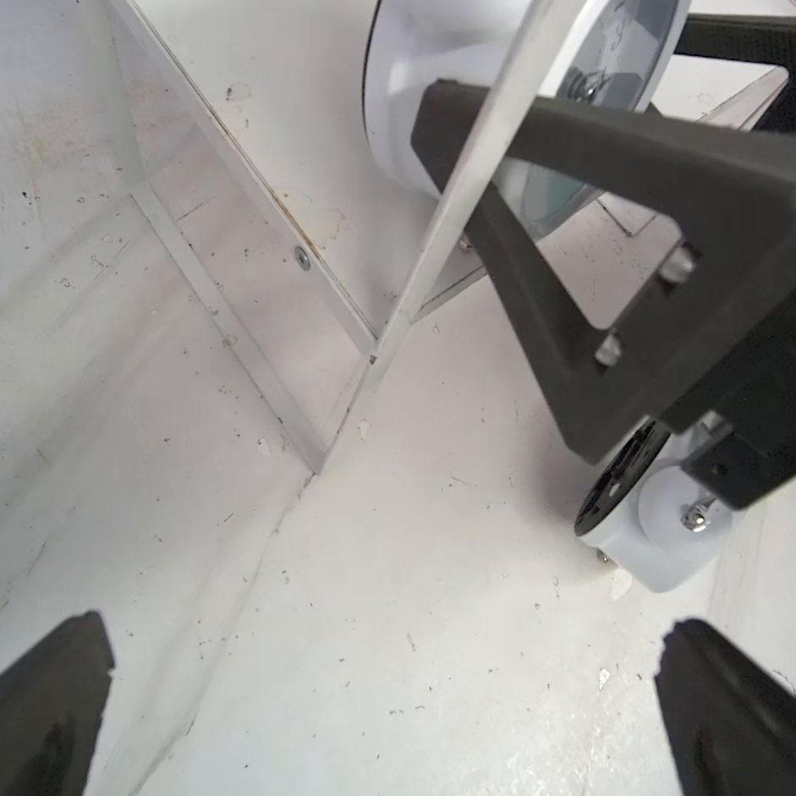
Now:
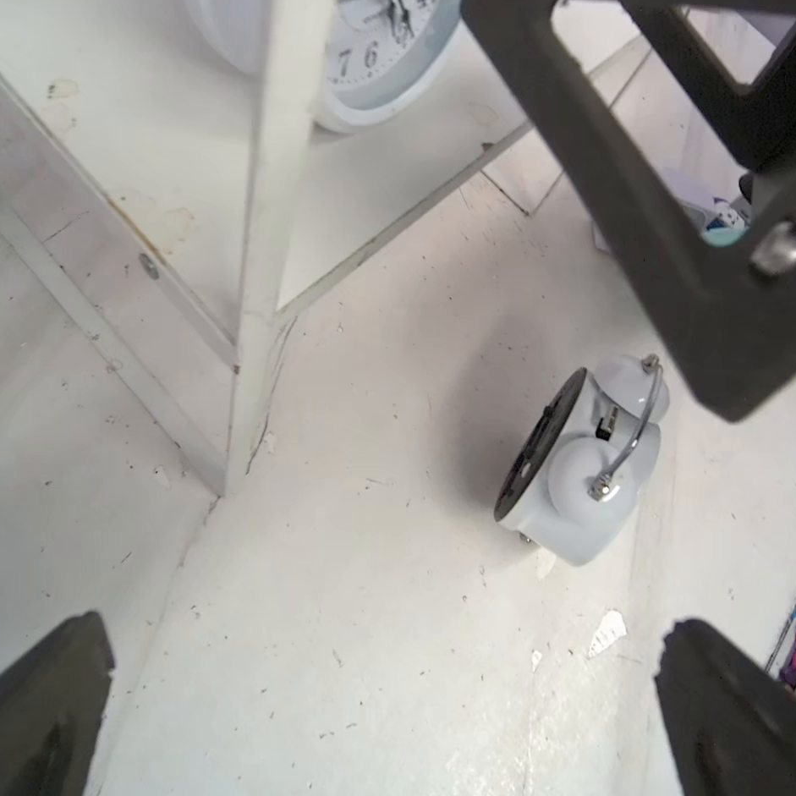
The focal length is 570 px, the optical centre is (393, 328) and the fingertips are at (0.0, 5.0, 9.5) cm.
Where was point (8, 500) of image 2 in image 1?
[132, 450]
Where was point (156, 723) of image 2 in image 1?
[244, 671]
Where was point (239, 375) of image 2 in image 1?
[374, 364]
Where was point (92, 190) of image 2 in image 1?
[259, 185]
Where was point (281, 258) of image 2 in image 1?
[442, 266]
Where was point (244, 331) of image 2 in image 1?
[392, 326]
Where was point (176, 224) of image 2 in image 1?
[329, 222]
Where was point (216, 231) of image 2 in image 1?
[365, 231]
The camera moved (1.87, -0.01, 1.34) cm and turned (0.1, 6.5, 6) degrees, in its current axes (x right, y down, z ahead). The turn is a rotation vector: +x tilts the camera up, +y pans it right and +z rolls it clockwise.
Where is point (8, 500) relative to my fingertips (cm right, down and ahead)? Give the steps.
Same point in image 1: (132, 450)
Lens distortion: small
With the camera's turn undone = (132, 450) rotated by (-0.1, -6.5, -6) degrees = (65, 490)
Parallax in x = 65 - 8 = 57 px
Pixels from centre = 65 - 393 = -328 px
Depth = (focal length · move right - pixels from centre · move ahead) / parallax = (570 · 1.87 - (-328) · 1.34) / 57 = (1065.9 - (-439.52)) / 57 = 1505.42 / 57 = 26.4 cm
Right of the camera ≈ -17.8 cm
Down from the camera ≈ 7.5 cm
From the fingertips = (right, down, depth) - fingertips = (-17.8, 7.5, 26.4) - (0.0, 5.0, 9.5) = (-17.8, 2.5, 16.9) cm
Between the fingers? no
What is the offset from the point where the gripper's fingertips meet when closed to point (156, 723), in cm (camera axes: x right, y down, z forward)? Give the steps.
Same point in image 1: (244, 671)
Lens distortion: small
With the camera's turn undone = (244, 671) rotated by (-0.1, -6.5, -6) degrees = (211, 702)
Parallax in x = 211 - 156 = 55 px
Pixels from centre = 211 - 393 = -182 px
Depth = (focal length · move right - pixels from centre · move ahead) / parallax = (570 · 1.87 - (-182) · 1.34) / 55 = (1065.9 - (-243.88)) / 55 = 1309.78 / 55 = 23.8 cm
Right of the camera ≈ -9.9 cm
Down from the camera ≈ 15.5 cm
From the fingertips = (right, down, depth) - fingertips = (-9.9, 15.5, 23.8) - (0.0, 5.0, 9.5) = (-9.9, 10.5, 14.3) cm
Between the fingers? no
